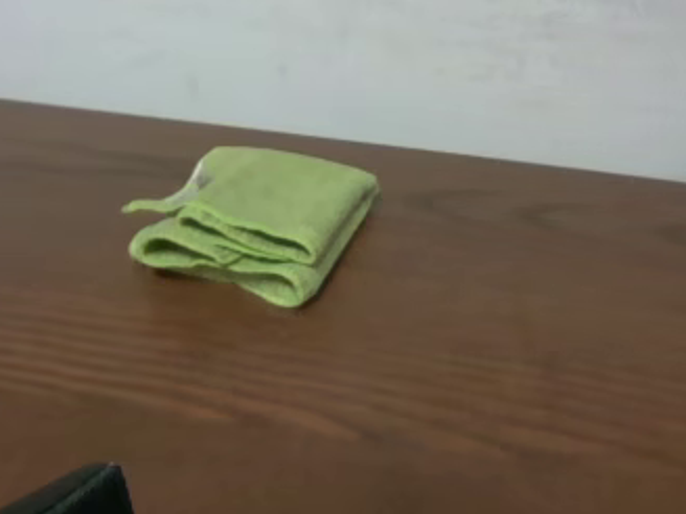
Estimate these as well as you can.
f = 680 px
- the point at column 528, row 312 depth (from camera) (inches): 16.3
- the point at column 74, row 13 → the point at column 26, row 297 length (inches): 13.9
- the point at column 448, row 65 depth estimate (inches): 23.9
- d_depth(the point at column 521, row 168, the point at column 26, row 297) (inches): 7.1
